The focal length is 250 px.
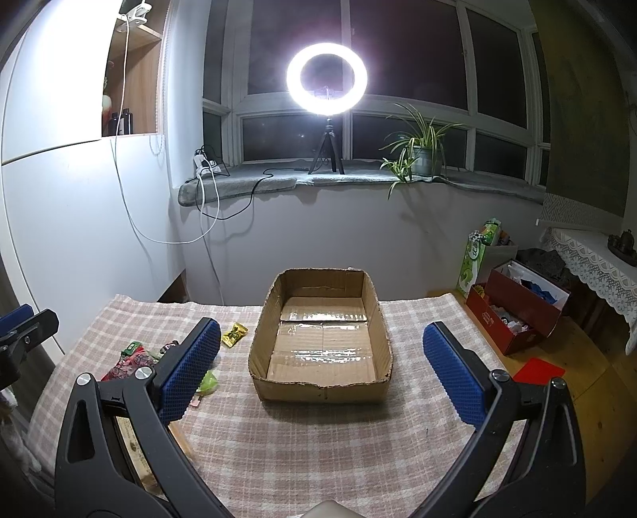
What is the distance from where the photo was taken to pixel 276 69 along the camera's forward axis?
117.3 centimetres

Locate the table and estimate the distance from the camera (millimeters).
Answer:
[319, 446], 209 millimeters

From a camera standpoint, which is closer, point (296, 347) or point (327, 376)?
point (327, 376)

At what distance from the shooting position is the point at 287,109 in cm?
127.9

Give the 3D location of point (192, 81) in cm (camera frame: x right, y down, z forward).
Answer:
(-52.1, -69.5, 71.9)

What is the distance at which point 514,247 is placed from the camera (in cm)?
72.3

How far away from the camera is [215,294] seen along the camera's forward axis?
89.7 cm

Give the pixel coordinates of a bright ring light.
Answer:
[327, 79]

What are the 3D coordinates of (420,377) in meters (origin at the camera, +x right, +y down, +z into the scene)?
(0.143, 0.177, 0.294)

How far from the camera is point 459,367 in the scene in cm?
7.3

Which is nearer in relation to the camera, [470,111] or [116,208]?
[116,208]

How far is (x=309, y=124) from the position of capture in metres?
1.349

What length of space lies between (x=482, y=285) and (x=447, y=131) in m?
1.116

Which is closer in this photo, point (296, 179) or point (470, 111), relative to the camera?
point (296, 179)

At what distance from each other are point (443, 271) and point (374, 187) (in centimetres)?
43.7

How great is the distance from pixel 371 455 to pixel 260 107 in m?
1.575

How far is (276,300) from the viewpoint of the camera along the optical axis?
41.9 centimetres

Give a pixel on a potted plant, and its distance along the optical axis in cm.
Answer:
(423, 150), 66.6 cm

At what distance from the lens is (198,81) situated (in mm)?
775

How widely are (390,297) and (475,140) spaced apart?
4.310 feet
